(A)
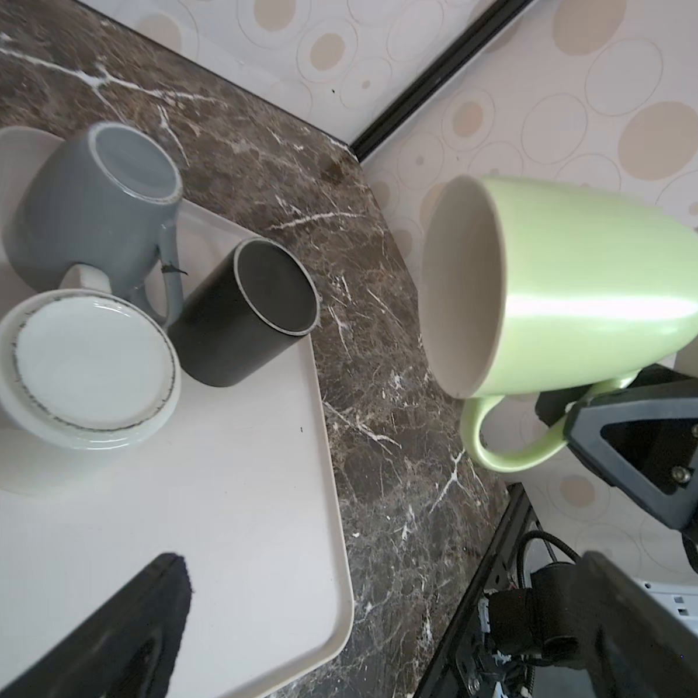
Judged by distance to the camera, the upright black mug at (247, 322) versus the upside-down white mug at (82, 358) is farther.
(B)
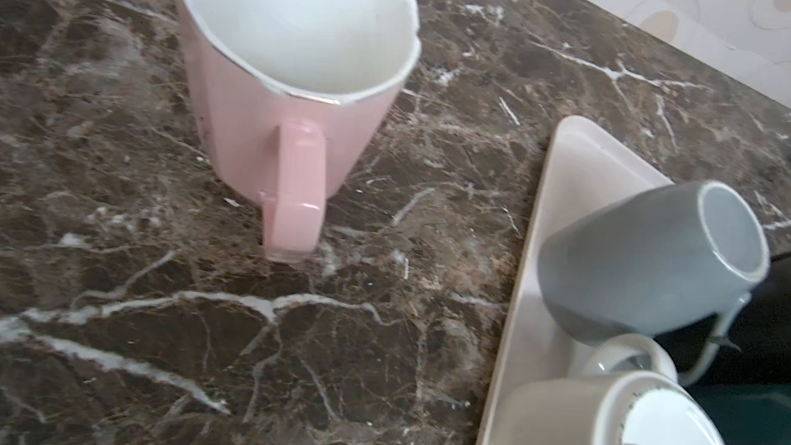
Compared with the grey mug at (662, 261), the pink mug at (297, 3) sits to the left in the photo.
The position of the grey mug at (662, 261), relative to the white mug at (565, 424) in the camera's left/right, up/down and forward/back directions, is 0.063 m to the right, 0.065 m up and 0.033 m forward.
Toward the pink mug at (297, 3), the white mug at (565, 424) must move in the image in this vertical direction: up.
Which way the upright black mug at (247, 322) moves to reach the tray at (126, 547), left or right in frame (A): left.
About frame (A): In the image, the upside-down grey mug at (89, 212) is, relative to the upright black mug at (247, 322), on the left.
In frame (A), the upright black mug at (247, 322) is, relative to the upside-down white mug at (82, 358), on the right.
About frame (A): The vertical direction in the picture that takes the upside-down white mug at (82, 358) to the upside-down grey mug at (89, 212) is up.
